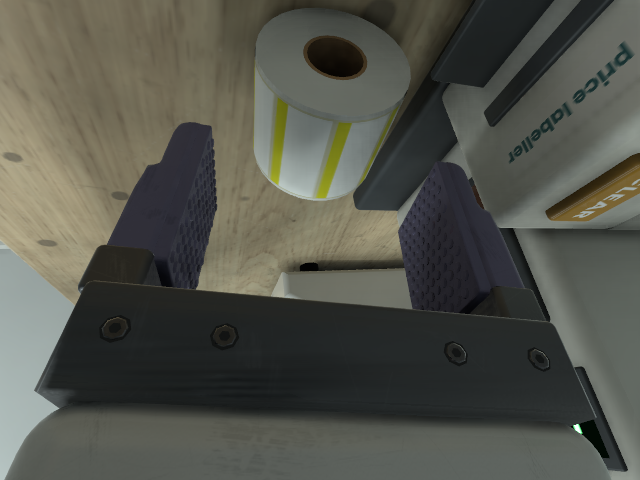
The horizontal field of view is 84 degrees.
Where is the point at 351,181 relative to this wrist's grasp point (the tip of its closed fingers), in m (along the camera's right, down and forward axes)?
(0.015, -0.007, 0.033)

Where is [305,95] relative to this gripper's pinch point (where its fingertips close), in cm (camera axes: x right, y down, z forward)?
(-0.5, -3.0, -0.7)

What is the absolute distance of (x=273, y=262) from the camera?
38.6cm

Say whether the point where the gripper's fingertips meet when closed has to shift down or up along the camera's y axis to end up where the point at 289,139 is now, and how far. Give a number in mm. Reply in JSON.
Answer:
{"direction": "up", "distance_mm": 19}

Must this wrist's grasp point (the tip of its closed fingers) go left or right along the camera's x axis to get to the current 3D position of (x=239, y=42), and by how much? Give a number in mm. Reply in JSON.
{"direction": "left", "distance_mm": 35}

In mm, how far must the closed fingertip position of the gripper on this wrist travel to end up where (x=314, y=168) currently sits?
20

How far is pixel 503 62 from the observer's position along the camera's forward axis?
133 mm

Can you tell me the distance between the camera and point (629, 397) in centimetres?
12.5

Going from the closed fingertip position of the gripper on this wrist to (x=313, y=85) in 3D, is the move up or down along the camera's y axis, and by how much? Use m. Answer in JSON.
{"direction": "up", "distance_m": 0.035}

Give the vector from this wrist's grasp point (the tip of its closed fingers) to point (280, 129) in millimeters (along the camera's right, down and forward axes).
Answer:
(-15, -22, 6)

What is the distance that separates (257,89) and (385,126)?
5.1 centimetres

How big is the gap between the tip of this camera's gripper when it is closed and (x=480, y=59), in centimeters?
7.6

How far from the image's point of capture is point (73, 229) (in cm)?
27.3

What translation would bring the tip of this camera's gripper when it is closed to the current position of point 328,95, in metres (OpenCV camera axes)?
(0.003, -0.031, -0.005)

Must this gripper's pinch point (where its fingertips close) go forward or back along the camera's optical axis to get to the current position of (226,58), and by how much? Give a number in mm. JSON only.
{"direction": "forward", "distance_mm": 32}

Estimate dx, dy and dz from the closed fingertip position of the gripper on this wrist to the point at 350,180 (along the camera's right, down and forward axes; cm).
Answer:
(1.4, -0.7, 3.1)

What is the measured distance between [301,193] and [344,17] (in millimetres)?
75

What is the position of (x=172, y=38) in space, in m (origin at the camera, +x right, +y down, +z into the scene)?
(-0.063, -0.085, 0.150)

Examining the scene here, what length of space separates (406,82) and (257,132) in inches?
2.53

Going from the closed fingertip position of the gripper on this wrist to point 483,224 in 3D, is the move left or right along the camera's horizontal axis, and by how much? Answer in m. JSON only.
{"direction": "right", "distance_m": 0.048}
